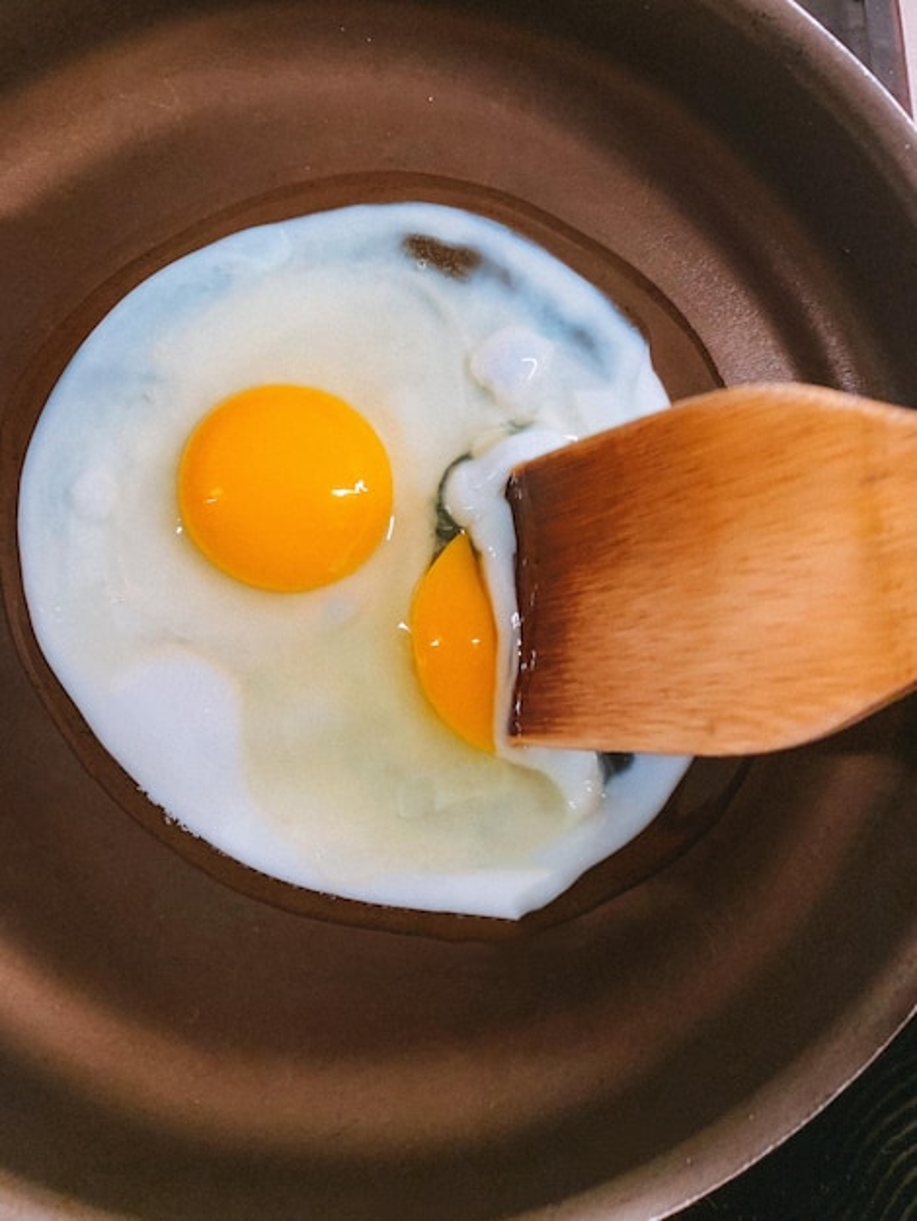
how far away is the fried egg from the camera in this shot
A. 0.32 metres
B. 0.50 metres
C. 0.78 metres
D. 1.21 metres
A
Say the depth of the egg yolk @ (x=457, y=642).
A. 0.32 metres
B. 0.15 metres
A
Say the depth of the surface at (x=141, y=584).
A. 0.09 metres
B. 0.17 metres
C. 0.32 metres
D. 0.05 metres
C
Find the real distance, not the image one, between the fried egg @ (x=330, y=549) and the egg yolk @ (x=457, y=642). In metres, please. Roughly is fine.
0.03 metres
